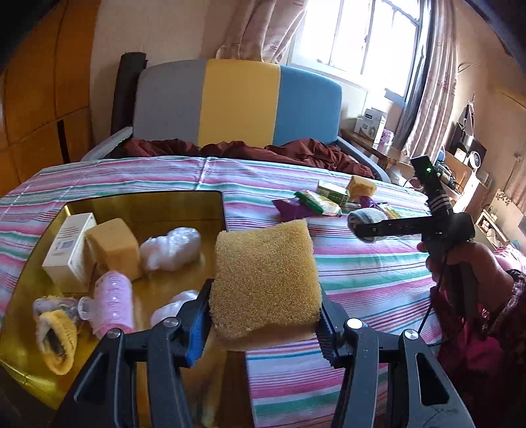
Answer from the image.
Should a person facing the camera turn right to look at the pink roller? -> yes
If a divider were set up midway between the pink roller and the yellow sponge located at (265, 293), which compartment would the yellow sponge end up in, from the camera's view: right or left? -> right
